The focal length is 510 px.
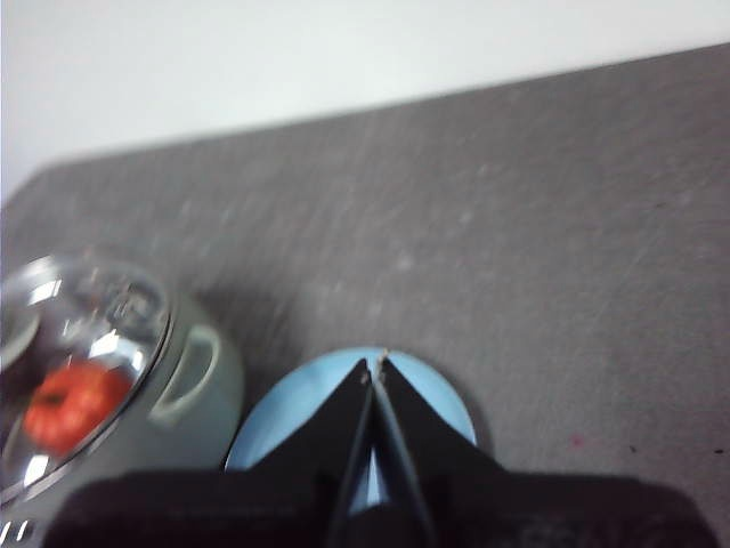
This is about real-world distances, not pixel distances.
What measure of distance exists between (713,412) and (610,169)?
27.8 cm

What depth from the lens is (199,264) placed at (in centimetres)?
64.1

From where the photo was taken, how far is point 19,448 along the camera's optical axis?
44.2cm

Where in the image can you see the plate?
[307, 413]

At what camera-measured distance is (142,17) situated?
2.445 feet

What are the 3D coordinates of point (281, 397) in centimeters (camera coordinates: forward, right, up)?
(44.9, -8.1, -11.0)

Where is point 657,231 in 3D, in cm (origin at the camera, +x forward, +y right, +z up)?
(47.6, 26.1, 3.8)

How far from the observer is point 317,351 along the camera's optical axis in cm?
49.7

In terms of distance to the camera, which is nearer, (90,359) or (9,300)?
(9,300)

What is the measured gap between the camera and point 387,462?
0.10 metres

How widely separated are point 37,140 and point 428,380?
0.92 meters

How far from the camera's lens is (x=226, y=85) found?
0.81 metres

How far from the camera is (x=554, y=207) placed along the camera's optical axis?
533mm

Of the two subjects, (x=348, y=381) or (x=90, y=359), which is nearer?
(x=348, y=381)

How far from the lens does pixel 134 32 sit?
2.509 feet

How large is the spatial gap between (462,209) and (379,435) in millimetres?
485

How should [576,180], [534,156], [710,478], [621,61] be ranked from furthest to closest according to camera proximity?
[621,61] > [534,156] > [576,180] > [710,478]

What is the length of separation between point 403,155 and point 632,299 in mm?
346
